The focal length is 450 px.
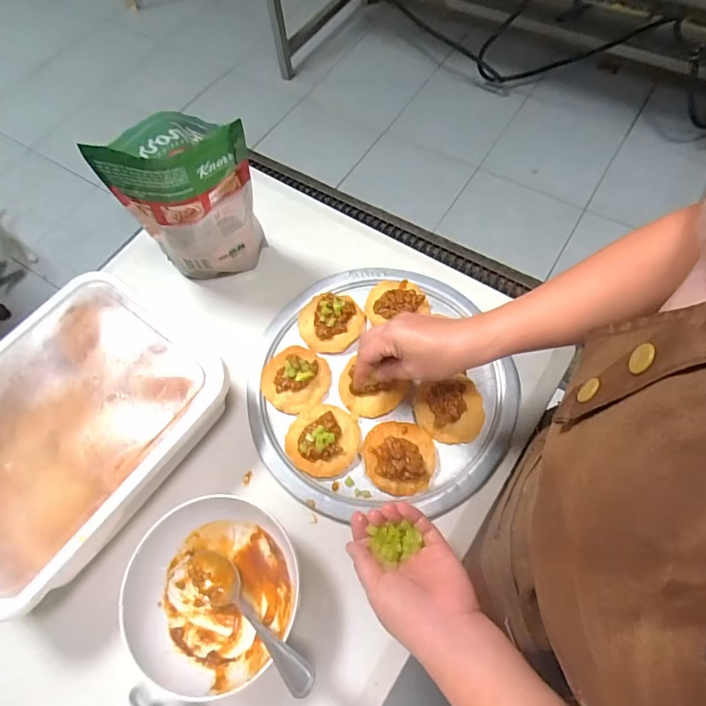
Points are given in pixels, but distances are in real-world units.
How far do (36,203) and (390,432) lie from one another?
2.019 meters

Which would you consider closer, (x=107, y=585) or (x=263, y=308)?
(x=107, y=585)

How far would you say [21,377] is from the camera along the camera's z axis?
488mm

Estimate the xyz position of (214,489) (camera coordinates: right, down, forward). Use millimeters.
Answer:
(-155, 153, 506)

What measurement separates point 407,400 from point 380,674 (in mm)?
269

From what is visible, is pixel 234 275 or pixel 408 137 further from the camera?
pixel 408 137

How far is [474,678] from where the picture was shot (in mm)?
300

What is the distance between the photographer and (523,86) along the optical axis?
1.951 m

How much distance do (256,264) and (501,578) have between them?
18.51 inches

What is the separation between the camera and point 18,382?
0.485 metres

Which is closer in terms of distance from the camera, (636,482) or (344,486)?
(636,482)

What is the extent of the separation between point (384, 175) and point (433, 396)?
1502 millimetres

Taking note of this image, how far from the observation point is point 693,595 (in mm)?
152

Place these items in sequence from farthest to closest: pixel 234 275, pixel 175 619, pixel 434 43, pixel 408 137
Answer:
pixel 434 43
pixel 408 137
pixel 234 275
pixel 175 619

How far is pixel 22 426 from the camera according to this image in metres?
0.474

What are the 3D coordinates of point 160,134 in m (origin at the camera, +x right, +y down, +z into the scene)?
(-0.213, -0.241, 0.499)

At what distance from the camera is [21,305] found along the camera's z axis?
5.443 feet

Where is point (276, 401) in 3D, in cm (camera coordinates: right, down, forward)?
(-9.1, 5.7, 53.7)

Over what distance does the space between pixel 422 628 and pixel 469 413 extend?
0.242 metres

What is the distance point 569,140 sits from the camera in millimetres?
1717

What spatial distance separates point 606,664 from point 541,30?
2.279m

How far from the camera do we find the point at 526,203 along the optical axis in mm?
1668

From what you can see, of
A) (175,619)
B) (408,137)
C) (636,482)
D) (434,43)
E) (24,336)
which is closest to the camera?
(636,482)
